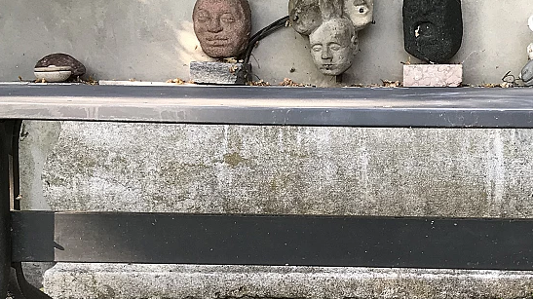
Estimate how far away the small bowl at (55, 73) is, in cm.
466.0
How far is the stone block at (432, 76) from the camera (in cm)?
469.5
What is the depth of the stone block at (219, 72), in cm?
462.9
